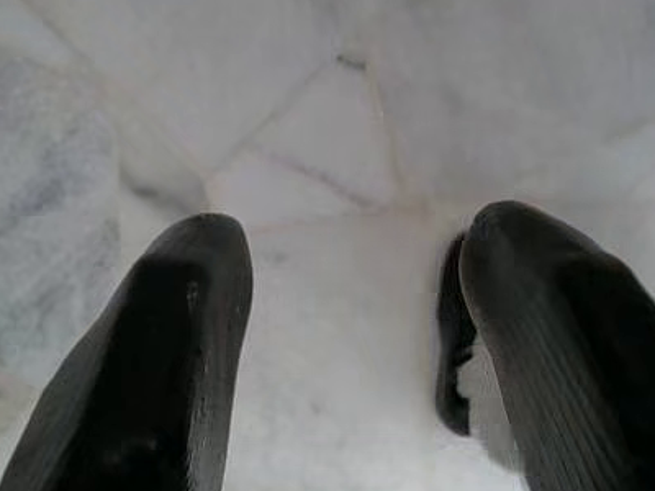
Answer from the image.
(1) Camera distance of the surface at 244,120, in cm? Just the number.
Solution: 70.5
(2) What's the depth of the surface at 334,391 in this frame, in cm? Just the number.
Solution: 69.9
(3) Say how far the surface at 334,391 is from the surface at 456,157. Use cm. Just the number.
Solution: 27.3
